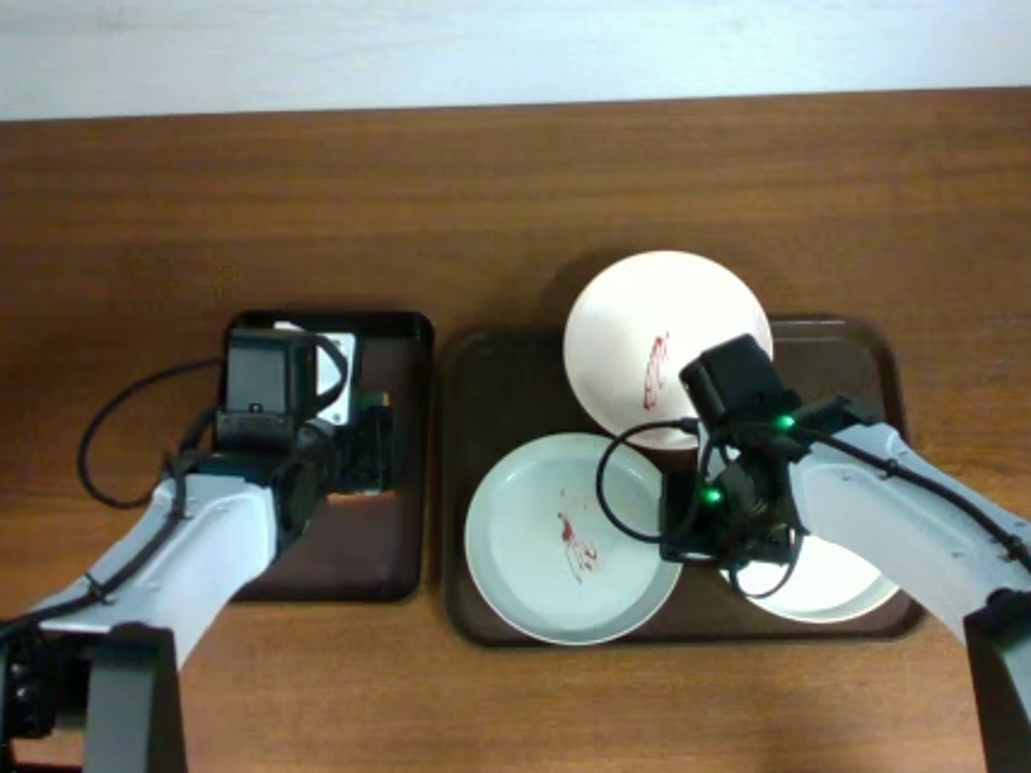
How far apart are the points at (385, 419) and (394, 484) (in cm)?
5.1
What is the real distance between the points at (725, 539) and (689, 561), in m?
0.039
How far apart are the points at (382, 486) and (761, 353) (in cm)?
30.2
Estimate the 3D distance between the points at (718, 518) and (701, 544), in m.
0.034
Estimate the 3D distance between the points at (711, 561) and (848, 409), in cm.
20.2
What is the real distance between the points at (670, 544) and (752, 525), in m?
0.070
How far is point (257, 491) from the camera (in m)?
0.630
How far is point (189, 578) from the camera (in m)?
0.544
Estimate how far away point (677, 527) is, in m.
0.811
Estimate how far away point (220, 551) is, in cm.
58.7
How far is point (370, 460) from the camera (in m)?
0.834
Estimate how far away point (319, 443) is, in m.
0.782
